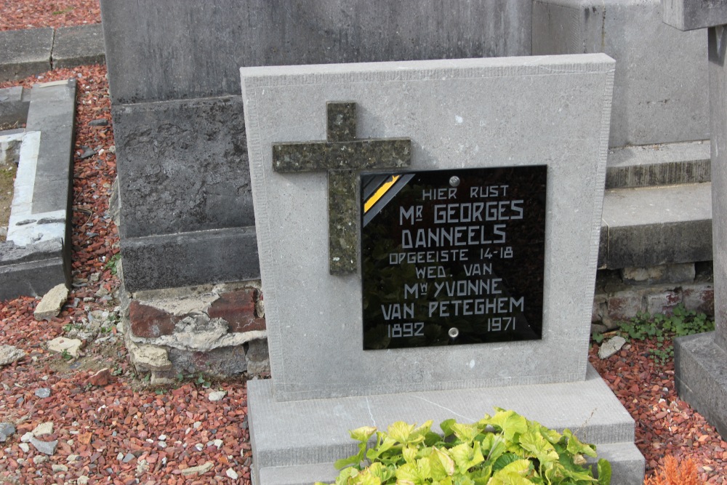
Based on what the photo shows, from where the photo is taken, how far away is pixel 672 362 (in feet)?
12.0

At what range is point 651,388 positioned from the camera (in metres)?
3.49

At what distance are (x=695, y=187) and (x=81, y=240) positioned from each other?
10.9 feet

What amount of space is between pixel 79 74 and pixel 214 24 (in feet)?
12.9

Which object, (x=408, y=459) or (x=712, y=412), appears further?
(x=712, y=412)

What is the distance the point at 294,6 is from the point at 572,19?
1.45 m

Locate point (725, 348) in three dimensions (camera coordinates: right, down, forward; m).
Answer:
(1.45, 0.43, 3.27)

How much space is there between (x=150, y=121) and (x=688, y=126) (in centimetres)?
264

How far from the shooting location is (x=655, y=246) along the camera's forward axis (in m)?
3.75

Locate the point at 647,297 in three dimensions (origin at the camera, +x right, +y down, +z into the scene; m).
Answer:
(1.37, 0.26, 3.92)

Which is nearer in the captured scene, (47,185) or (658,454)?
(658,454)

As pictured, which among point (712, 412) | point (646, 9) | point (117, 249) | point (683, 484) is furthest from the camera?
point (117, 249)

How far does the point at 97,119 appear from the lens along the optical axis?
596 cm

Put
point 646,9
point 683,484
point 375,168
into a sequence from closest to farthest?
point 683,484 → point 375,168 → point 646,9

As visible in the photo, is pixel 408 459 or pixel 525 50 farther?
pixel 525 50

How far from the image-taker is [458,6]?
3.50 m

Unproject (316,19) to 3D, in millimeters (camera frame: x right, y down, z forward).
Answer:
(-197, -939, 3426)

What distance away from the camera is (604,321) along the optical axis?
3939 mm

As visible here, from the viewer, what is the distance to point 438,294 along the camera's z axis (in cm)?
291

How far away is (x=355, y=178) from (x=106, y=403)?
1.56 m

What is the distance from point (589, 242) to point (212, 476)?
1.63 meters

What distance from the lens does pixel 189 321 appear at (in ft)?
11.7

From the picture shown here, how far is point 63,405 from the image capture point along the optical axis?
3400 millimetres
